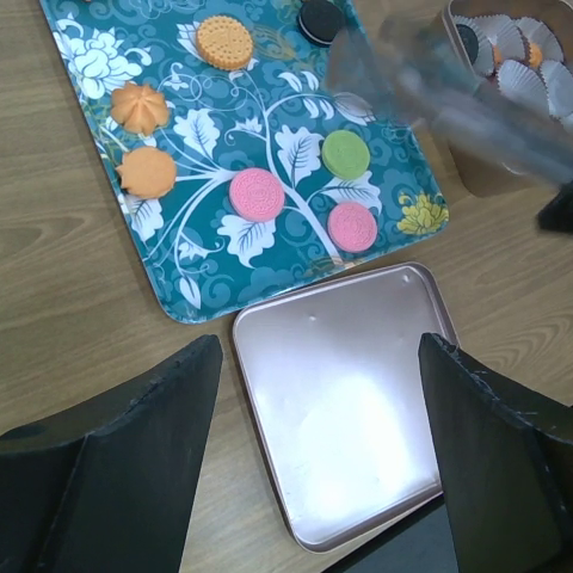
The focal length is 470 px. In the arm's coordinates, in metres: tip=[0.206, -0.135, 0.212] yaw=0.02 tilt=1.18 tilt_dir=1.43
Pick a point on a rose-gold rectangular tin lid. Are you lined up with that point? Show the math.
Rose-gold rectangular tin lid: at (326, 351)
Spot straight below the gripper: (225, 386)
Offset right in the picture ≈ 0.079 m
Offset up in the picture ≈ 0.028 m
Picture right, in the arm's axes = (cos(yaw), sin(yaw)) = (cos(0.02), sin(0.02)) = (1.000, 0.020)
Picture up, in the arm's axes = (-sin(yaw), cos(yaw)) = (-0.020, 1.000)
Move = offset right · picture right + offset up · picture up = 0.079 · (1.000, 0.020) + 0.028 · (-0.020, 1.000) = (0.078, 0.030) m
Target = tip + move = (0.206, -0.135) + (0.078, 0.030) = (0.284, -0.105) m
Distance to move = √(0.078² + 0.030²) = 0.084 m
Lined up (within 0.02 m)? 0.084 ≥ 0.02, so no
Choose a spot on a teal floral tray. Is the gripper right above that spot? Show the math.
Teal floral tray: at (265, 116)
Spot straight below the gripper: (225, 386)
Offset right in the picture ≈ 0.022 m
Offset up in the picture ≈ 0.225 m
Picture right, in the arm's axes = (cos(yaw), sin(yaw)) = (cos(0.02), sin(0.02)) = (1.000, 0.020)
Picture up, in the arm's axes = (-sin(yaw), cos(yaw)) = (-0.020, 1.000)
Move = offset right · picture right + offset up · picture up = 0.022 · (1.000, 0.020) + 0.225 · (-0.020, 1.000) = (0.017, 0.225) m
Target = tip + move = (0.206, -0.135) + (0.017, 0.225) = (0.223, 0.090) m
Distance to move = √(0.017² + 0.225²) = 0.226 m
Lined up (within 0.02 m)? 0.226 ≥ 0.02, so no
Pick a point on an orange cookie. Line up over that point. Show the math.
Orange cookie: at (146, 170)
Spot straight below the gripper: (225, 386)
Offset right in the picture ≈ -0.066 m
Offset up in the picture ≈ 0.151 m
Picture right, in the arm's axes = (cos(yaw), sin(yaw)) = (cos(0.02), sin(0.02)) = (1.000, 0.020)
Picture up, in the arm's axes = (-sin(yaw), cos(yaw)) = (-0.020, 1.000)
Move = offset right · picture right + offset up · picture up = -0.066 · (1.000, 0.020) + 0.151 · (-0.020, 1.000) = (-0.069, 0.150) m
Target = tip + move = (0.206, -0.135) + (-0.069, 0.150) = (0.137, 0.015) m
Distance to move = √((-0.069)² + 0.150²) = 0.165 m
Lined up before the move (within 0.02 m)? 0.165 ≥ 0.02, so no
